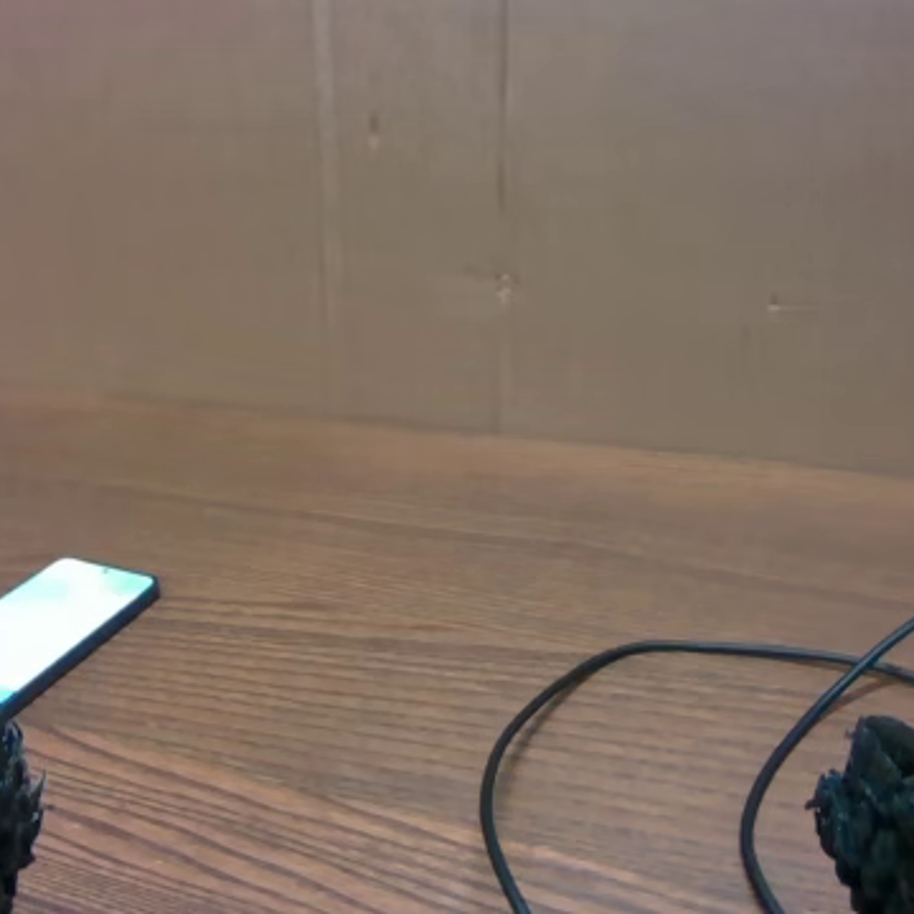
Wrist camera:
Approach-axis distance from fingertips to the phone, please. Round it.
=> approximately 25 cm
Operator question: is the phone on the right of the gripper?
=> no
